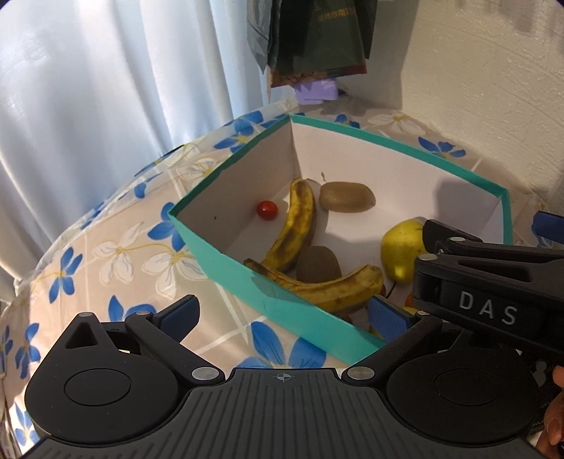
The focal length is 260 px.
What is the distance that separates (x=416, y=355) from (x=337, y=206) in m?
0.272

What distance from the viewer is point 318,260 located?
269 mm

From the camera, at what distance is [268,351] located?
0.249 m

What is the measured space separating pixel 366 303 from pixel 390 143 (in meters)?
0.179

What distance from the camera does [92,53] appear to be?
0.285 meters

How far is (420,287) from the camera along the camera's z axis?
8.7 centimetres

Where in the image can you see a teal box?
[219,243]

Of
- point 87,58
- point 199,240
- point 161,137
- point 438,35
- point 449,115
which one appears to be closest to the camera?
point 199,240

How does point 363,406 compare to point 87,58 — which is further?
point 87,58

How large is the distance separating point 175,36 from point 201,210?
0.376 meters

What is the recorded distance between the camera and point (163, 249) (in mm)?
345

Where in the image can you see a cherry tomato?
(266,209)

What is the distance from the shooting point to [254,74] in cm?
54.0

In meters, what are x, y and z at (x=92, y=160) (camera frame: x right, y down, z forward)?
(-0.381, -0.147, 0.413)

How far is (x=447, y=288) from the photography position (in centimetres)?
7.7

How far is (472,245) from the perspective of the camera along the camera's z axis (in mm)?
87

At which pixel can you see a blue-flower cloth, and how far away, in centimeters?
(116,247), 36.1 centimeters

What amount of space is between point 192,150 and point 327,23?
1.095ft

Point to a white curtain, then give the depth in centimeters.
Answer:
(105, 88), 34.9 centimeters

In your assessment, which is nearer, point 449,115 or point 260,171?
point 260,171

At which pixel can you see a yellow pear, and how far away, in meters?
(402, 250), 0.246 meters

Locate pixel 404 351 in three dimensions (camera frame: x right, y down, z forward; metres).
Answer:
(0.037, 0.036, 0.068)
